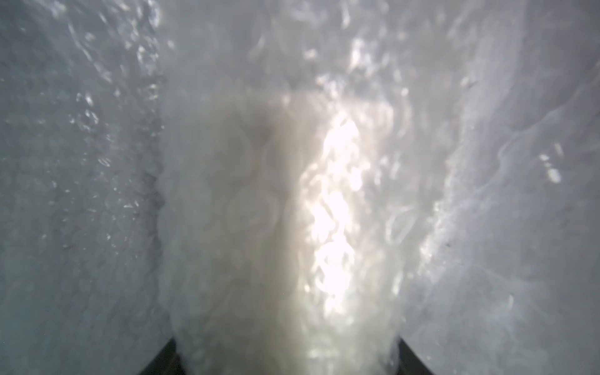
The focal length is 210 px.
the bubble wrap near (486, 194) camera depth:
7.3 cm
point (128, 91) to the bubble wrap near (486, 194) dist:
13.4 cm
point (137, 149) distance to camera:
8.4 cm
